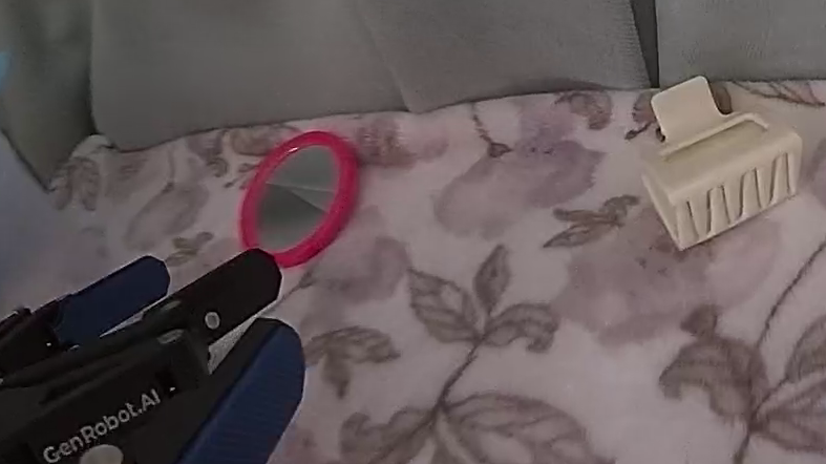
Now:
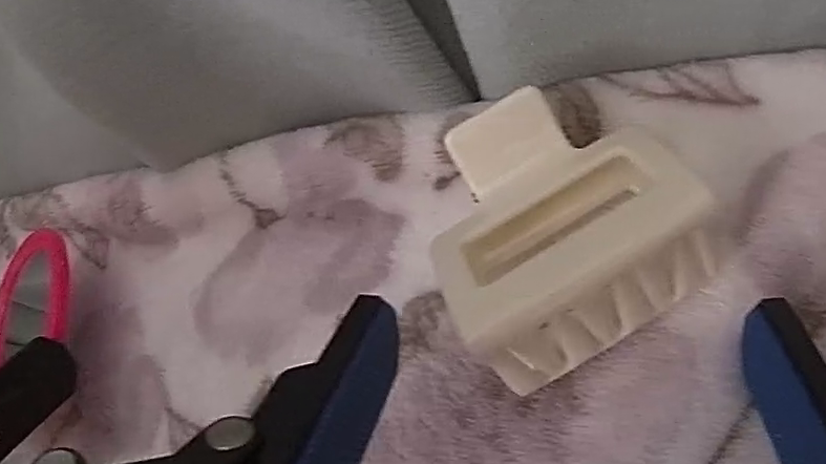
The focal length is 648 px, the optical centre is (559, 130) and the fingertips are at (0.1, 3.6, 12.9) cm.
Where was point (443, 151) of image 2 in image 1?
[640, 111]
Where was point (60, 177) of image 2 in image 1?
[296, 114]
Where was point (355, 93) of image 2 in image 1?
[581, 73]
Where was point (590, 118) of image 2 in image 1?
[727, 103]
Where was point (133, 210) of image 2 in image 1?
[384, 138]
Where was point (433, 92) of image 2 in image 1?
[634, 78]
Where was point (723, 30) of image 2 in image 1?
[807, 62]
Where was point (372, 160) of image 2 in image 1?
[588, 115]
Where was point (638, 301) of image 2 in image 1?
[754, 198]
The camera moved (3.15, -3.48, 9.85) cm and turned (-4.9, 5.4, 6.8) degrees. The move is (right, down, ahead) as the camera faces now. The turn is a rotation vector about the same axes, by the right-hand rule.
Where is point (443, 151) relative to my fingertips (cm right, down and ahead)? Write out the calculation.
Same point in image 1: (640, 111)
Lens distortion: small
With the camera's turn undone = (640, 111) rotated by (4.9, -5.4, -6.8) degrees = (573, 50)
Disparity in x = 573 − 443 = 130 px
Pixels from centre = 573 − 559 = 14 px
Depth = (focal length × move right − pixels from centre × move ahead) / disparity = (648 × 3.15 − 14 × 9.85) / 130 = (2041.2 − 137.9) / 130 = 1903.3 / 130 = 14.6 cm
Right of the camera = (x − centre x) × depth / focal length = (443 − 559) × 14.6 / 648 = -2.6 cm
Down from the camera = (y − centre y) × depth / focal length = (151 − 130) × 14.6 / 648 = 0.5 cm
From the fingertips = (right, down, depth) − fingertips = (-2.6, 0.5, 14.6) − (0.1, 3.6, 12.9) = (-2.7, -3.1, 1.7) cm
Between the fingers? no
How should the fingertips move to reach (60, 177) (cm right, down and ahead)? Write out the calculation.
Same point in image 1: (296, 114)
Lens distortion: too large to triangulate
Estimated depth ≈ 19.7 cm
Right of the camera ≈ -19.6 cm
Down from the camera ≈ 1.9 cm
From the fingertips = (right, down, depth) − fingertips = (-19.6, 1.9, 19.7) − (0.1, 3.6, 12.9) = (-19.7, -1.7, 6.8) cm
Between the fingers? no
